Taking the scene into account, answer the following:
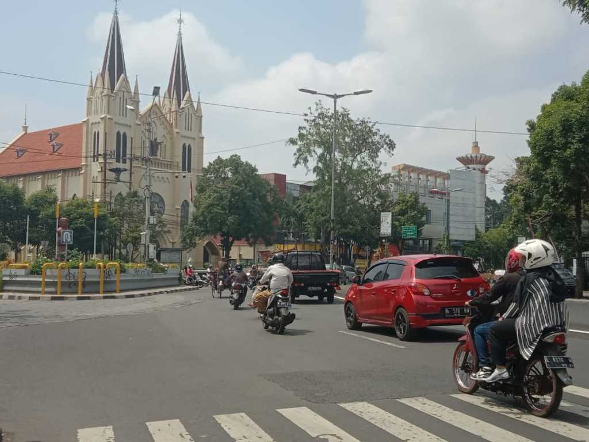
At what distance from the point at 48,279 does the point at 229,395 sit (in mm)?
21301

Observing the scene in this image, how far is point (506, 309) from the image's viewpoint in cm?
676

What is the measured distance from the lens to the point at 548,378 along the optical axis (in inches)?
230

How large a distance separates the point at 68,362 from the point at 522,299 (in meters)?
6.51

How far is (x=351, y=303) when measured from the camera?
13547 millimetres

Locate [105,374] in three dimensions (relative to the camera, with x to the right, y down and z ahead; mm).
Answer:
(-2483, 2022, 8242)

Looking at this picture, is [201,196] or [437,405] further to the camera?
[201,196]

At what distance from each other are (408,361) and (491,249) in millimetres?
74567

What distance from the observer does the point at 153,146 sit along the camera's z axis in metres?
67.6

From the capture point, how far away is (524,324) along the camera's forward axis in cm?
597

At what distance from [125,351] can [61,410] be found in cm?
402

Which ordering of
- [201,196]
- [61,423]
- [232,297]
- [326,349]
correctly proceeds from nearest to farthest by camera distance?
[61,423]
[326,349]
[232,297]
[201,196]

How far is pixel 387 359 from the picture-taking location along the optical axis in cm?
925

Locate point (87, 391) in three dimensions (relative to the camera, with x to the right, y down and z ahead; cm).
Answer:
(-240, 197, 725)

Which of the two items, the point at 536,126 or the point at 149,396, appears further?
the point at 536,126

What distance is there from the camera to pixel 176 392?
7.09 meters

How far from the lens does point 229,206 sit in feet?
210

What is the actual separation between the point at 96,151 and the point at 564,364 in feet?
259

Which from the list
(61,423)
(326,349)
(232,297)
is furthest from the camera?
(232,297)

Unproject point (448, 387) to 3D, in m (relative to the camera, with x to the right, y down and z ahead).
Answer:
(1.80, 1.94, 7.30)

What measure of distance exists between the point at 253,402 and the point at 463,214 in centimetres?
3696

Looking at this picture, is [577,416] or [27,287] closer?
[577,416]

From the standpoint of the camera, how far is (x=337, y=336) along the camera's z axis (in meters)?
12.2
